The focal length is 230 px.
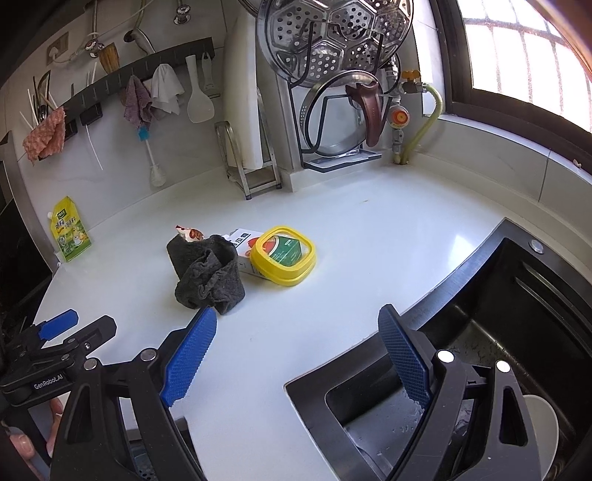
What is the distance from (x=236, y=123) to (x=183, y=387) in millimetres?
408

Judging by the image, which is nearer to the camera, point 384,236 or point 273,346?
point 273,346

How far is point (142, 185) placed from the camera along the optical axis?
1.697 feet

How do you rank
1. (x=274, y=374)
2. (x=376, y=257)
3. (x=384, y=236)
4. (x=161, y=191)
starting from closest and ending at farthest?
(x=274, y=374), (x=376, y=257), (x=384, y=236), (x=161, y=191)

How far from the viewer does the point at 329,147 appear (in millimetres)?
409

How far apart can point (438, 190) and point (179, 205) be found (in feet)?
1.989

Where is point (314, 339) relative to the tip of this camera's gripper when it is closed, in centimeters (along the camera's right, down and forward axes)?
(1.4, 4.2, 6.6)

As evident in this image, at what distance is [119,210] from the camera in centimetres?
50.9

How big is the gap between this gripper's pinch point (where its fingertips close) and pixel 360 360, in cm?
8.6

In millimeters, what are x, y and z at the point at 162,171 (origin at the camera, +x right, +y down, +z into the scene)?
(-378, -226, 526)

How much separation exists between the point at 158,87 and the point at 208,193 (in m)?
0.319

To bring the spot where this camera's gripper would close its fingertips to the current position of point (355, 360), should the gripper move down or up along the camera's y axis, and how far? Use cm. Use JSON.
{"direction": "down", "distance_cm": 5.4}

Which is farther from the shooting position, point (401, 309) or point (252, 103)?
point (252, 103)

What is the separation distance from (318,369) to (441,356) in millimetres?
126

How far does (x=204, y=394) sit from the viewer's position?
0.526 feet

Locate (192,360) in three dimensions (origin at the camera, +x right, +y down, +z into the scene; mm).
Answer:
(-46, 47, 84)

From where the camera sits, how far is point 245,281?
0.268 metres

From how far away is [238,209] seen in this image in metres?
0.430

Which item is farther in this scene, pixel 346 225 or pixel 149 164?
pixel 149 164

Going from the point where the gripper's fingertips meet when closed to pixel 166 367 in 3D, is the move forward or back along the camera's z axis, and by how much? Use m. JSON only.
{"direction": "back", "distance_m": 0.064}

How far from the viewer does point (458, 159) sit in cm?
37.8

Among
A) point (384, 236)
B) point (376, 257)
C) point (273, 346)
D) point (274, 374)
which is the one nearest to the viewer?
point (274, 374)

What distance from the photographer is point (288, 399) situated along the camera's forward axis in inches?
6.03

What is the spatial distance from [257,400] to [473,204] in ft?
1.493

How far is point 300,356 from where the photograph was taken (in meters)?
0.184

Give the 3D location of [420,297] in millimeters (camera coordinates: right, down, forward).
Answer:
(128, 47, 208)

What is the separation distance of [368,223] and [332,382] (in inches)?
9.30
